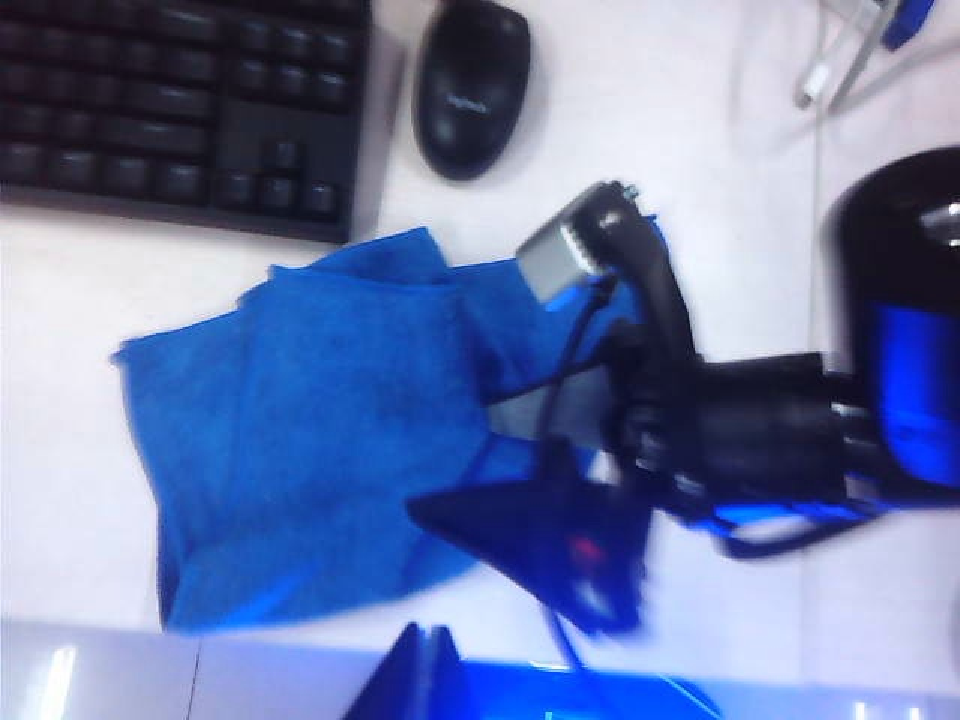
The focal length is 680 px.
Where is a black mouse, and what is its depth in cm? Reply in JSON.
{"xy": [473, 83], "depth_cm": 36.6}
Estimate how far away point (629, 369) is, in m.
0.291
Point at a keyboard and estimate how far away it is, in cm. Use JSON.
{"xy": [182, 105], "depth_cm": 33.4}
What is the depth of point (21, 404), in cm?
32.9
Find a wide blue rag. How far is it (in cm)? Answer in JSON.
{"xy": [302, 435], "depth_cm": 32.5}
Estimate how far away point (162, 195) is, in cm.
33.2
